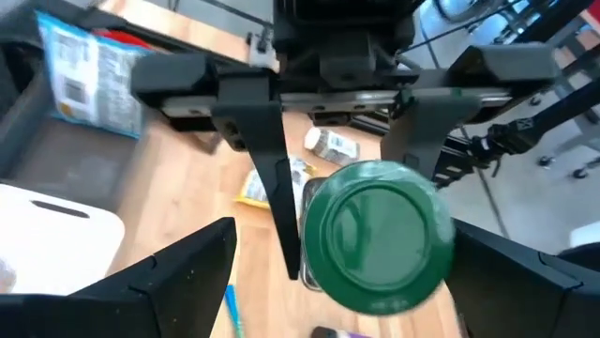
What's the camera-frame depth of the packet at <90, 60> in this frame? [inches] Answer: 14.8
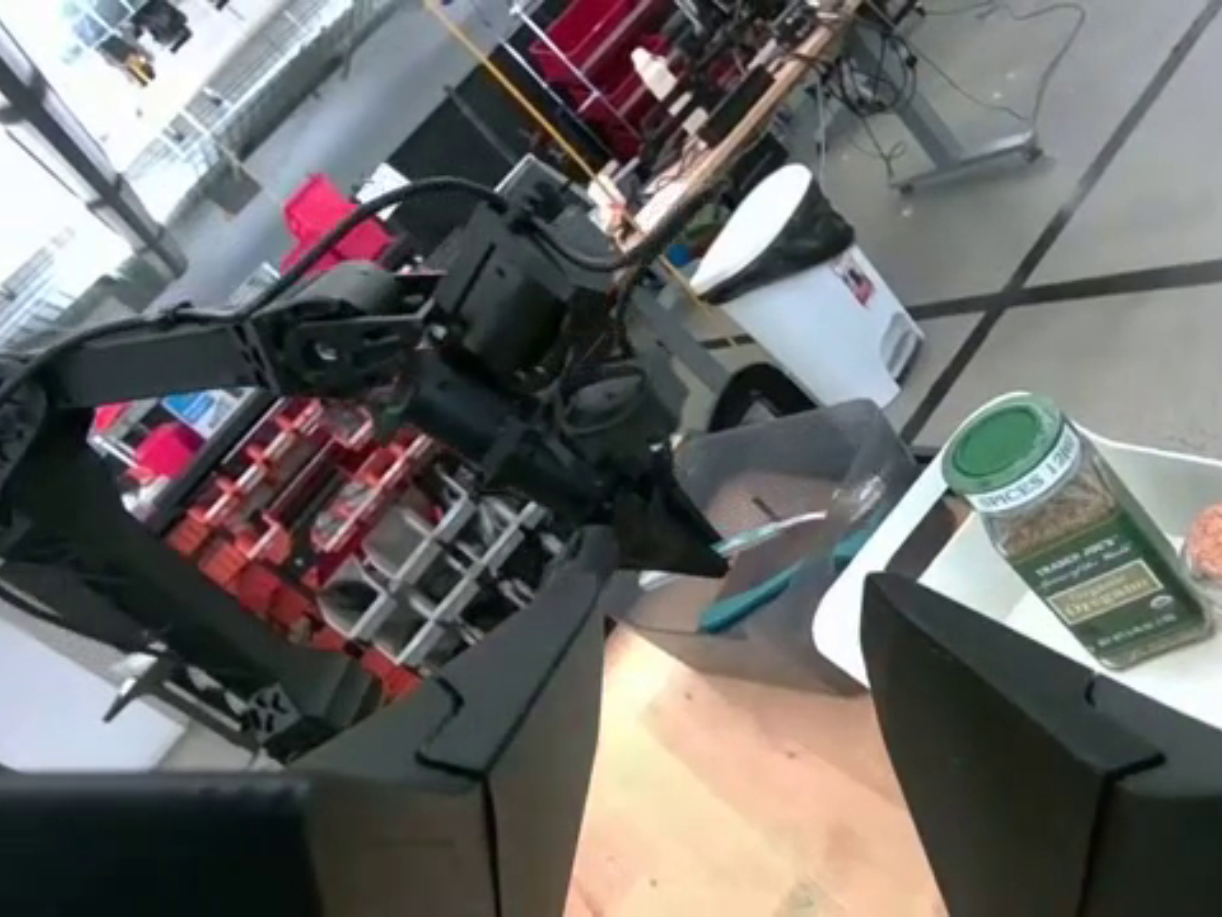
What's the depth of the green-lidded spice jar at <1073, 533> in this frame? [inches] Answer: 10.9
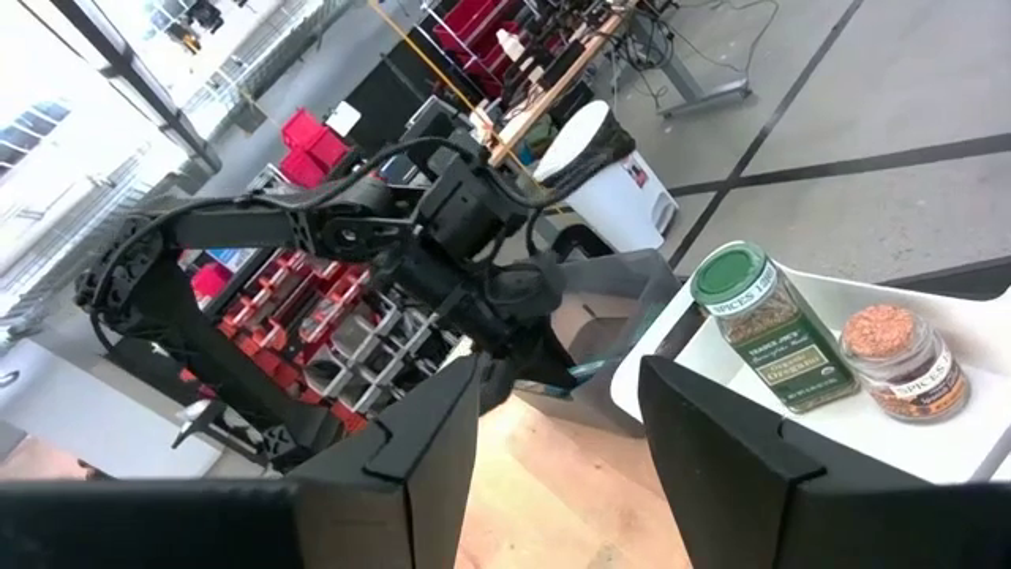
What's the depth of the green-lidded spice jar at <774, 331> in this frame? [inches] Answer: 10.9
